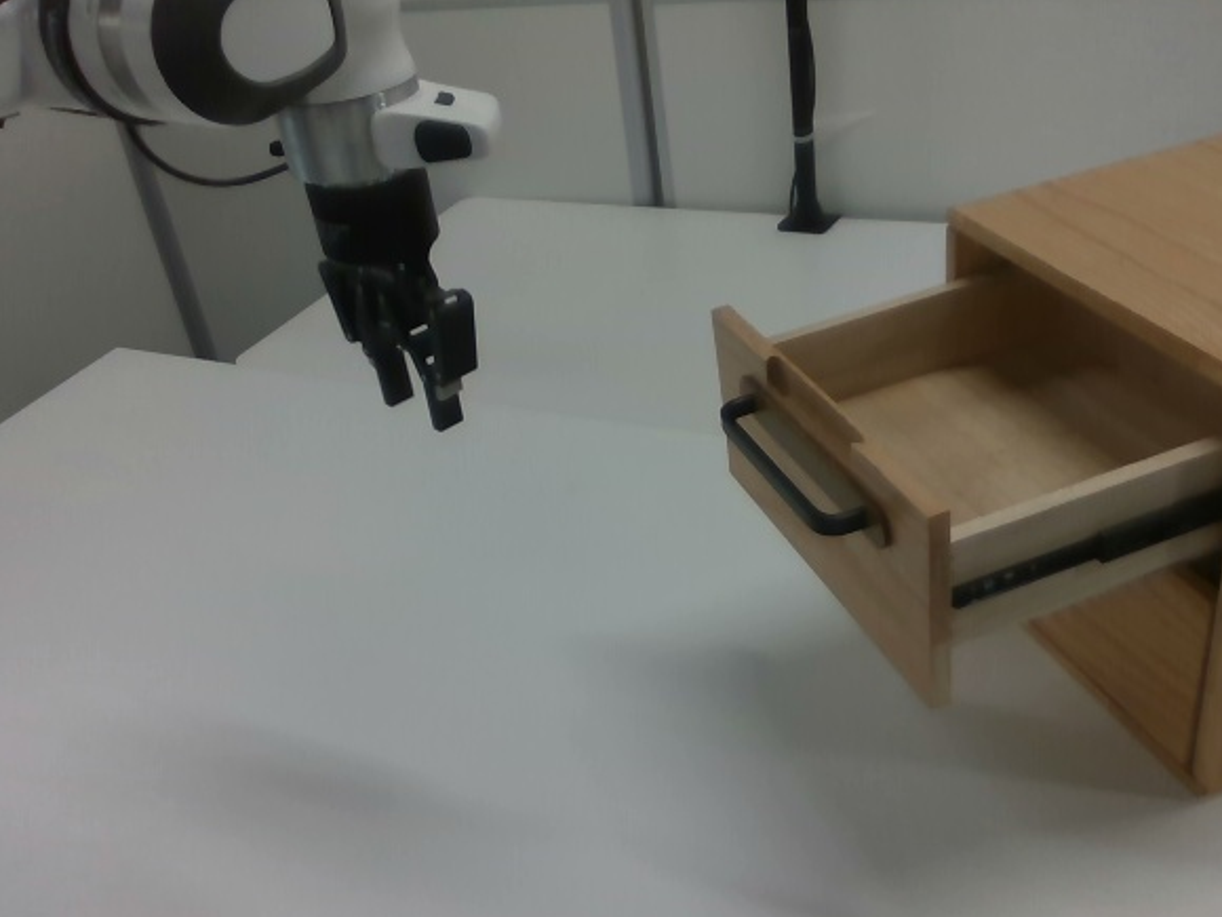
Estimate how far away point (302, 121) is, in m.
0.73
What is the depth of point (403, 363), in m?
0.89
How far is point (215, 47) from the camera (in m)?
0.63
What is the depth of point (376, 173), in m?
0.75
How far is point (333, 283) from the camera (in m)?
0.87
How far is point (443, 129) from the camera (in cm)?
74.3
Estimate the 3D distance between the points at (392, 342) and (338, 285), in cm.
5.3
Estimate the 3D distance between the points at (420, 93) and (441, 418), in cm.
21.0
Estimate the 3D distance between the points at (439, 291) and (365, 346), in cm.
10.5
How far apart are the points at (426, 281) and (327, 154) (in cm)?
10.0
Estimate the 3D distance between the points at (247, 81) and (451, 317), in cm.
19.3
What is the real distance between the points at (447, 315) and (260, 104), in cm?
17.3
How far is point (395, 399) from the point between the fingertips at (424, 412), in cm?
2.8
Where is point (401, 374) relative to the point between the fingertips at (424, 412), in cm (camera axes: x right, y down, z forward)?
-1.8, -2.7, 1.1
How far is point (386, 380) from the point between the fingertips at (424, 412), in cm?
3.5
